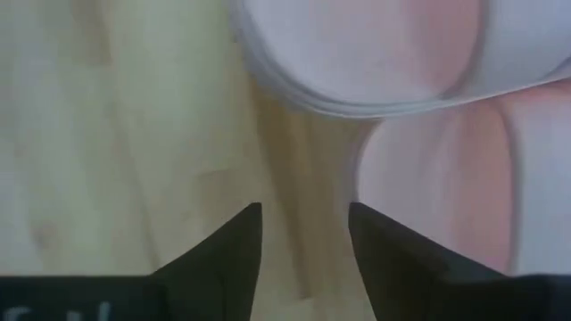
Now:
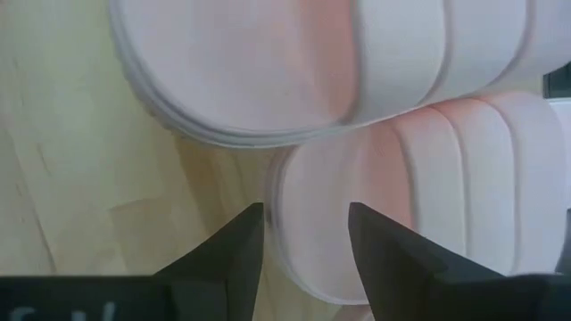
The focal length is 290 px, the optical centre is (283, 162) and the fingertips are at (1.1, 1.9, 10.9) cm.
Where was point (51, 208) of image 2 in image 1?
[142, 169]
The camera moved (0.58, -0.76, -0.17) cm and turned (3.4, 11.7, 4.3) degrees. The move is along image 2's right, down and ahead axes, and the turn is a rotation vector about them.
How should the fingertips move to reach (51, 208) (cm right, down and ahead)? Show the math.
In image 1: (142, 169)
Lens distortion: small
With the camera's turn undone = (142, 169) rotated by (-3.4, -11.7, -4.3) degrees = (60, 203)
Shift in x = 60 - 51 = 9 px, too small to triangulate
Depth ≈ 22.3 cm
Right of the camera ≈ -18.2 cm
Down from the camera ≈ 3.6 cm
Offset = (right, down, depth) - fingertips = (-18.2, 3.6, 22.3) - (1.1, 1.9, 10.9) = (-19.3, 1.7, 11.4) cm
Between the fingers? no
